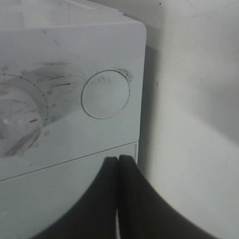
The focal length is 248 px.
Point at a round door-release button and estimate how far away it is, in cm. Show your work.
Position in the image: (105, 94)
Edge pixels: (87, 113), (124, 76)
Size in pixels = sqrt((124 - 87)^2 + (113 - 76)^2) = 52 px
Physical size: about 3.5 cm
Depth = focal length * physical size / size in pixels = 248 * 3.5 / 52 = 16.7 cm
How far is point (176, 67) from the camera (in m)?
0.17
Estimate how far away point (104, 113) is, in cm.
17.2
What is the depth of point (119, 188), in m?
0.10
